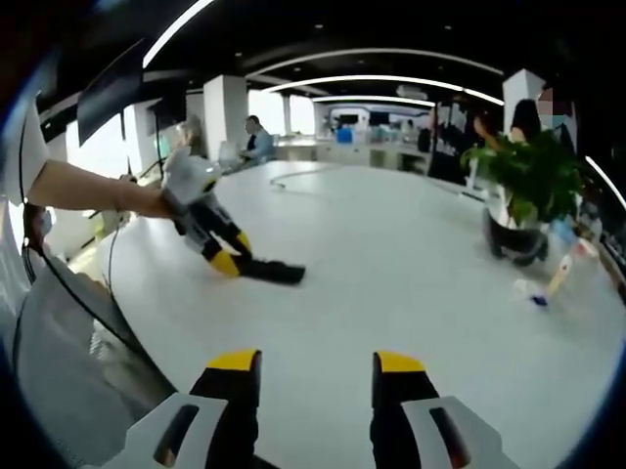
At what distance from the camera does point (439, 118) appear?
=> 133.8 centimeters
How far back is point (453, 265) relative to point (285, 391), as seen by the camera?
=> 14.6 centimeters
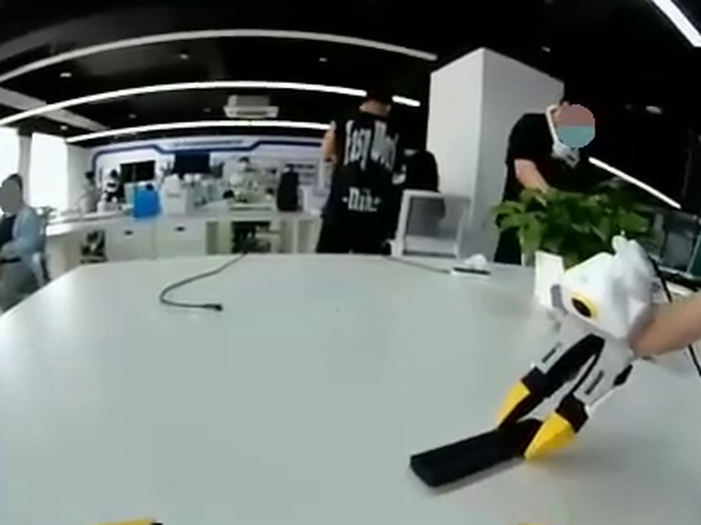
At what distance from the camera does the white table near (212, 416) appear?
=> 31.5 centimeters
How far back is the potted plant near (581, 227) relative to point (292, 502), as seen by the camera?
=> 44.7 centimeters
